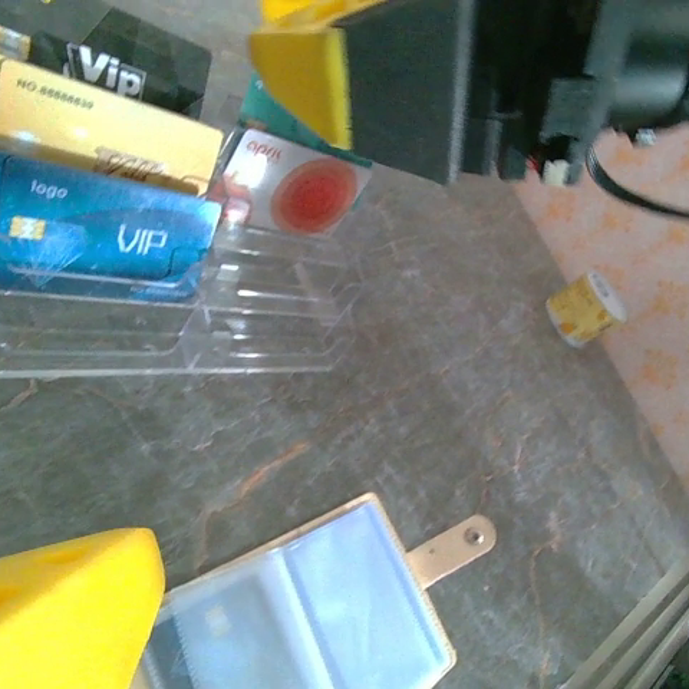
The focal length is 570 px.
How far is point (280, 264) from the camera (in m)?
0.38
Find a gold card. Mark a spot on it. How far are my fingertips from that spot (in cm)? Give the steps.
Where the fingertips would meet: at (435, 554), depth ~ 9.4 cm
Gold card: at (82, 125), depth ~ 22.2 cm
Forward = object depth - fingertip depth = 22.2 - 9.4 = 12.8 cm
Right of the fingertips ~ -13.8 cm
Down from the fingertips ~ -12.2 cm
Straight-line distance = sqrt(forward**2 + right**2 + down**2) = sqrt(12.8**2 + (-13.8)**2 + (-12.2)**2) = 22.4 cm
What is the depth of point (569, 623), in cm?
40.0
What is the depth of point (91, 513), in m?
0.23
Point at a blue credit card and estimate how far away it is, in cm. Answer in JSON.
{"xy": [72, 230], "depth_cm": 22.9}
